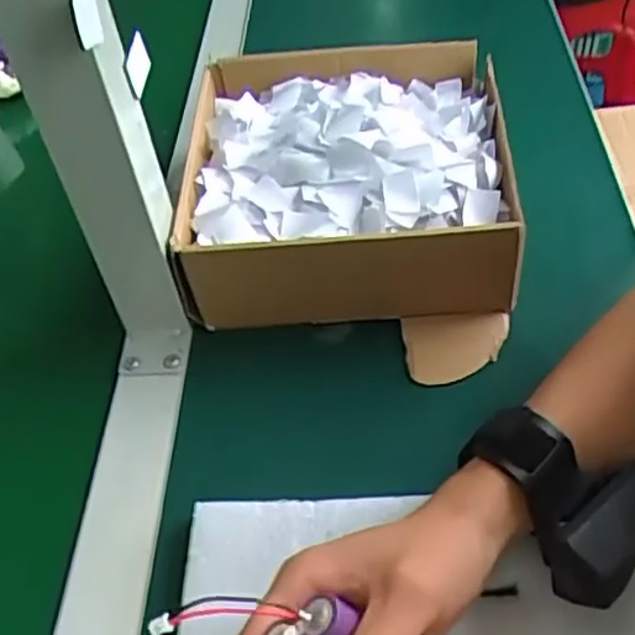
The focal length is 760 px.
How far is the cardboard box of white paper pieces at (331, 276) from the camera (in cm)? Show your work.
Edges: (172, 225), (525, 225)
Physical span ≈ 23.7 cm
Span in pixels = 525 - 172 = 353 px
Depth = focal length * physical span / span in pixels = 760 * 23.7 / 353 = 51.0 cm
